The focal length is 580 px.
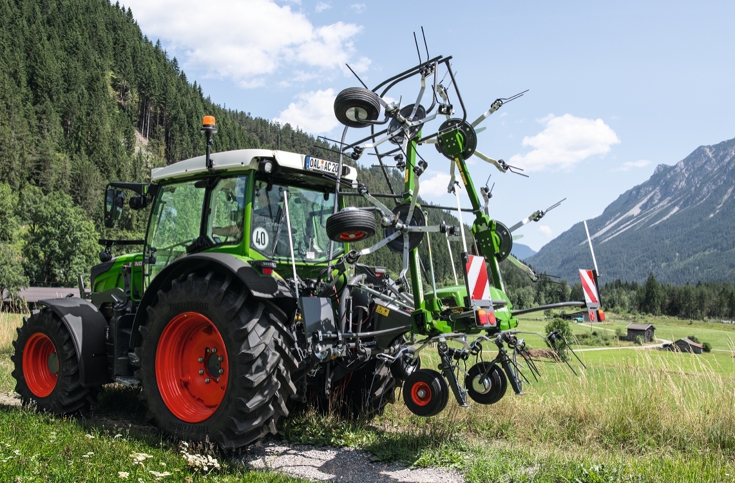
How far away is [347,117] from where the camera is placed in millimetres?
5029

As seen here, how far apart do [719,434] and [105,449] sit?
508cm

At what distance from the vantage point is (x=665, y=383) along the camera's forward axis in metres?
5.64

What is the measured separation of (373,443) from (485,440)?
106cm

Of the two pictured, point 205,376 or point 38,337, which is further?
point 38,337

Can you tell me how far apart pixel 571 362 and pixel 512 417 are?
0.89 meters

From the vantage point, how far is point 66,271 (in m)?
60.5

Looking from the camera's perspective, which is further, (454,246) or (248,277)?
(454,246)

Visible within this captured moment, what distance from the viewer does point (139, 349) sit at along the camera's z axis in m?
5.27

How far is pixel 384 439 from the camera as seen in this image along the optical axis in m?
5.22

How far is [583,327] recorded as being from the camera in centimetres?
7857

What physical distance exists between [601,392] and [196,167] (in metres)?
4.74

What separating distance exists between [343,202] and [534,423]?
9.70 feet

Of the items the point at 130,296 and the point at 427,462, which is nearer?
the point at 427,462

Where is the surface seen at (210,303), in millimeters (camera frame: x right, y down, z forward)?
(-1286, 506, 4741)

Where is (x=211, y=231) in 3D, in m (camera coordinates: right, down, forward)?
(-1.51, -0.09, 5.59)

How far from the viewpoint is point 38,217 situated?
200 ft

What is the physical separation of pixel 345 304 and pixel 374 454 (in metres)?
1.30

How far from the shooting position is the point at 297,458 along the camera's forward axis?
495cm

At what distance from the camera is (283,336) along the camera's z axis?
4711mm

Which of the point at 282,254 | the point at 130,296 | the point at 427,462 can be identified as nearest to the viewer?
the point at 427,462

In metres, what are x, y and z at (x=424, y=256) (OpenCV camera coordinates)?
(0.57, 0.16, 5.84)

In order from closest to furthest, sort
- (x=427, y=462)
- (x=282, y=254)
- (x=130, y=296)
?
(x=427, y=462) < (x=282, y=254) < (x=130, y=296)
